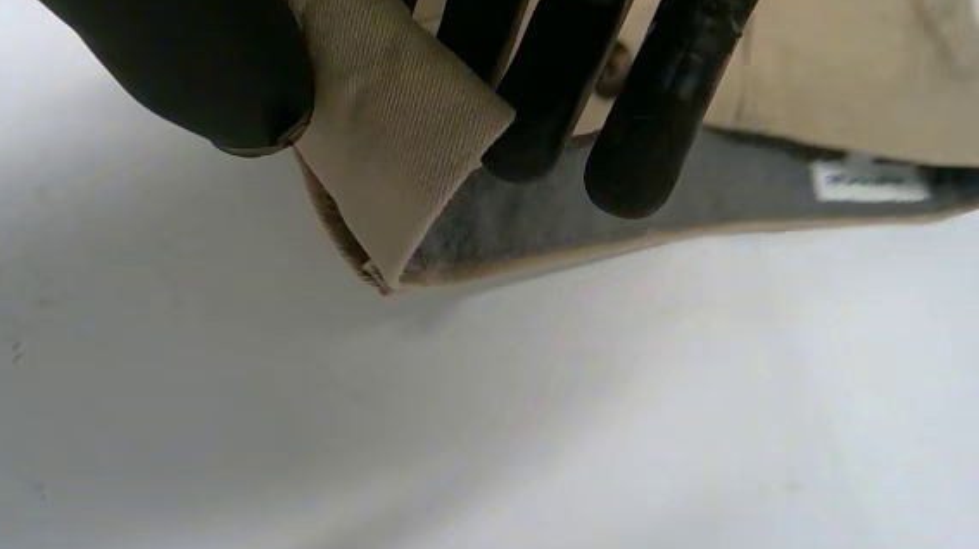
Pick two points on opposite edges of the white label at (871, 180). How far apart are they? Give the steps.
True size ≈ 2.0 cm
Edges: (871, 157), (871, 202)
Size in the image = 202 - 157 = 45 px
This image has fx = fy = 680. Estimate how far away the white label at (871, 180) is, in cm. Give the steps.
Distance from the camera = focal length · true size / size in the image = 680 · 2.0 / 45 = 30.2 cm
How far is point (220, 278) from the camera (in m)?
0.19
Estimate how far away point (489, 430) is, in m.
0.20
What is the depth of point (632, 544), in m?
0.21
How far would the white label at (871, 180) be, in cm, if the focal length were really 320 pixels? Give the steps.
Distance from the camera = focal length · true size / size in the image = 320 · 2.0 / 45 = 14.2 cm
